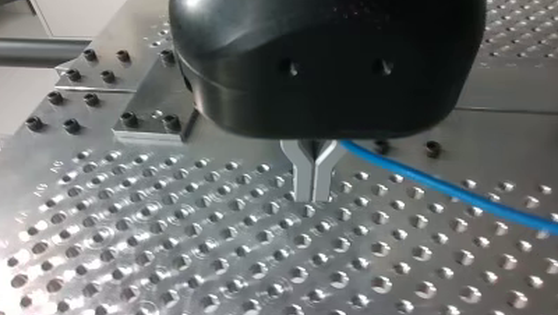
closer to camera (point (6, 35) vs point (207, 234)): point (207, 234)
